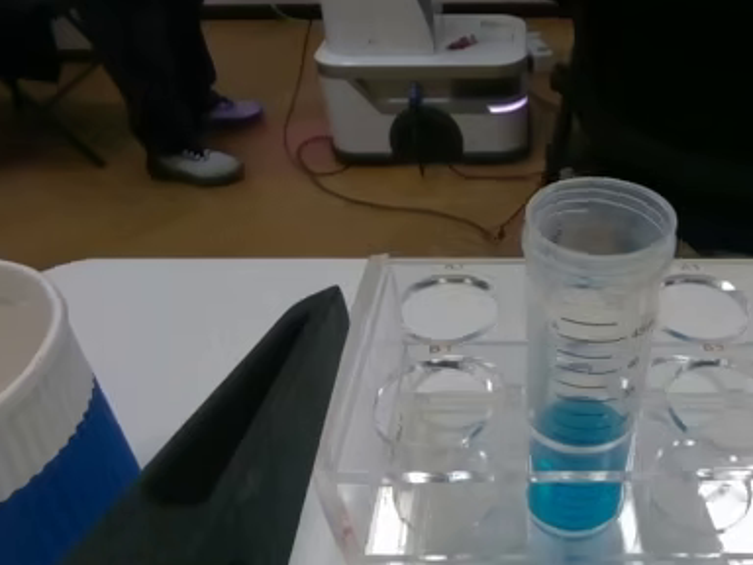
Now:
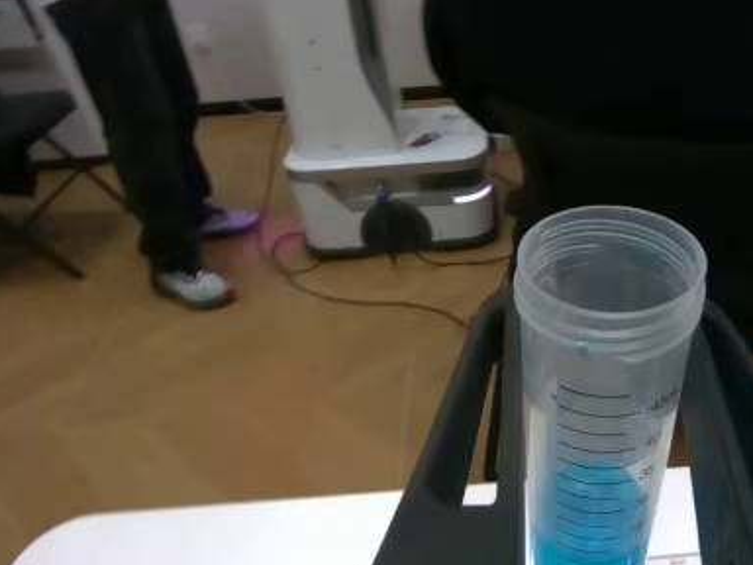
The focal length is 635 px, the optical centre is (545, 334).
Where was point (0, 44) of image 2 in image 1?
out of view
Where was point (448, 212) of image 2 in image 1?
[481, 123]
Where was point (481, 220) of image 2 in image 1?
[514, 135]
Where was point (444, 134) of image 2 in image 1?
[482, 40]
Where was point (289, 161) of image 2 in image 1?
[319, 55]
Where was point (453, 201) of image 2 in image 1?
[488, 110]
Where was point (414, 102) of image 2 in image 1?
[456, 13]
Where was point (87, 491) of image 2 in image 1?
hidden
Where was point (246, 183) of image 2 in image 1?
[274, 86]
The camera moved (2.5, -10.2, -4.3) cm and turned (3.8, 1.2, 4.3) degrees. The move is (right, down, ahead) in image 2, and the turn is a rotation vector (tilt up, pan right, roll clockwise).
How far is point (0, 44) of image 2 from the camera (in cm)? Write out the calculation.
Same point in image 1: out of view, so can't triangulate
Estimated depth ≈ 222.0 cm
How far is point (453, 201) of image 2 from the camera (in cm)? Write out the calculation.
Same point in image 1: (488, 110)
Lens distortion: small
Corrected for the turn = (488, 110) rotated by (-3.8, -1.2, -4.3) degrees = (461, 161)
Disparity in y = 161 − 201 = -40 px
Pixels from centre = 161 − 334 = -173 px
Depth = (focal length × move down − pixels from centre × move ahead) / disparity = (635 × (-10.2) − (-173) × (-4.3)) / (-40) = (-6477 − 743.9) / (-40) = -7220.9 / (-40) = 180.5 cm
